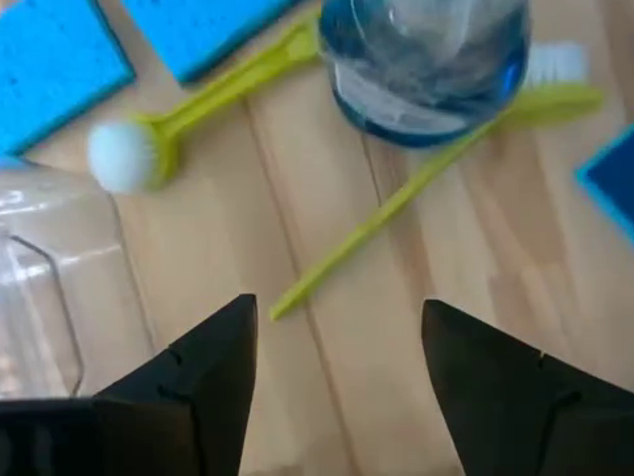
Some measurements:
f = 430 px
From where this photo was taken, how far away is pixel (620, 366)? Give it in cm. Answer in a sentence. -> The depth of pixel (620, 366) is 23.0 centimeters.
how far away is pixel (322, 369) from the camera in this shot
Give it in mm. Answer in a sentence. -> The estimated depth of pixel (322, 369) from the camera is 246 millimeters.
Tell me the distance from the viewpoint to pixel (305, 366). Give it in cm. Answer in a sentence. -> The distance between the lens and pixel (305, 366) is 24.7 centimeters.
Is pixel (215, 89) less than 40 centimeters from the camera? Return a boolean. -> True
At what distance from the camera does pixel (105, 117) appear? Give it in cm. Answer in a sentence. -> From the viewpoint of this photo, pixel (105, 117) is 23.7 centimeters away.
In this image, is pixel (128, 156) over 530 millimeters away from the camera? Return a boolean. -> False
